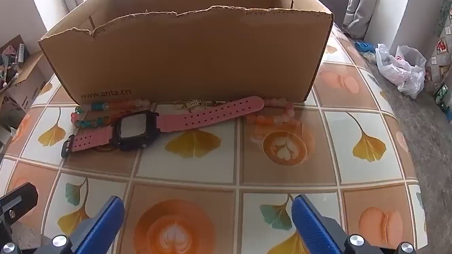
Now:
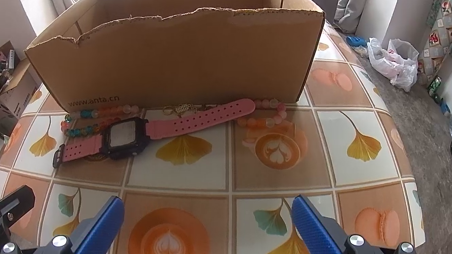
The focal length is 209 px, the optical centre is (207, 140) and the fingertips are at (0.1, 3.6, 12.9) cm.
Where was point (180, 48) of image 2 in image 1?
[193, 44]
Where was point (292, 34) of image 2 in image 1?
[301, 34]
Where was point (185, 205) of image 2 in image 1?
[192, 197]
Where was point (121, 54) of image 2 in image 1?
[135, 47]
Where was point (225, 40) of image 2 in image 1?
[238, 38]
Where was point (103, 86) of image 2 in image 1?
[114, 80]
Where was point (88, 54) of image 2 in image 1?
[102, 47]
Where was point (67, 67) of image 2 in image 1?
[82, 59]
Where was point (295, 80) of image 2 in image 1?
[303, 80]
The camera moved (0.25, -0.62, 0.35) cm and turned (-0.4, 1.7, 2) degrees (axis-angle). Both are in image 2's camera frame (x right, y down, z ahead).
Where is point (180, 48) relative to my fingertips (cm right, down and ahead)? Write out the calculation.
Match in image 1: (193, 44)
Lens distortion: small
Without the rotation = (193, 44) rotated by (0.4, -1.7, -2) degrees = (183, 43)
Disparity in y = 43 - 48 = -5 px, too small to triangulate
Depth ≈ 16.3 cm
Right of the camera ≈ -2.3 cm
Down from the camera ≈ -7.8 cm
Offset = (right, down, depth) - fingertips = (-2.3, -7.8, 16.3) - (0.1, 3.6, 12.9) = (-2.4, -11.4, 3.4) cm
Would the fingertips close on that exact spot? no
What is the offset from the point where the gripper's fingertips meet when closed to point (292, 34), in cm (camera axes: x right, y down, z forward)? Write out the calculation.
Match in image 1: (301, 34)
Lens distortion: too large to triangulate
Depth ≈ 14.7 cm
Right of the camera ≈ 7.0 cm
Down from the camera ≈ -8.8 cm
Offset = (right, down, depth) - fingertips = (7.0, -8.8, 14.7) - (0.1, 3.6, 12.9) = (6.9, -12.4, 1.8) cm
Would the fingertips close on that exact spot? no
